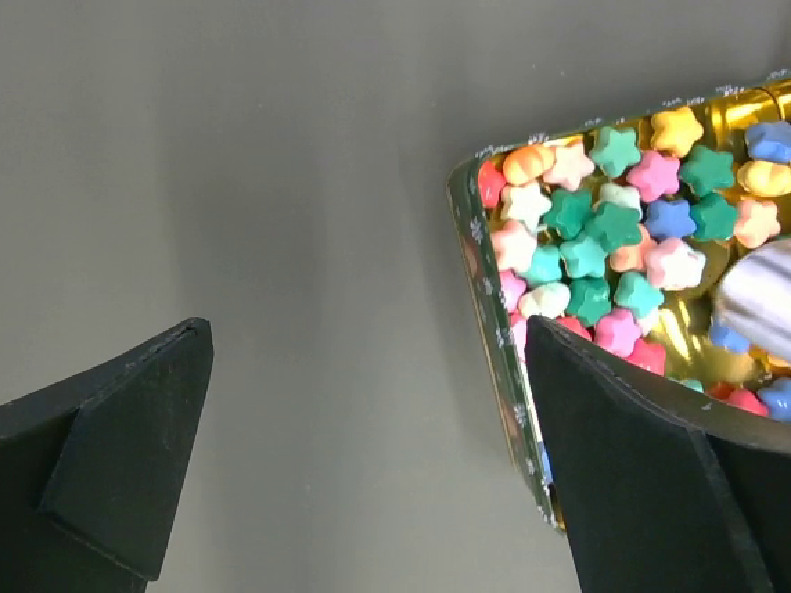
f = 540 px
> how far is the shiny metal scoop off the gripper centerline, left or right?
right 186 millimetres
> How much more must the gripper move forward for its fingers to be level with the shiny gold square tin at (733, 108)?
141 millimetres
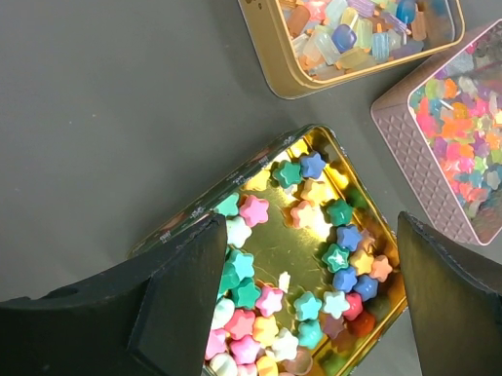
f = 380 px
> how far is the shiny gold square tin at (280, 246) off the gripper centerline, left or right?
left 25 millimetres
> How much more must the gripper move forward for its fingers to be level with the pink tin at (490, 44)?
293 millimetres
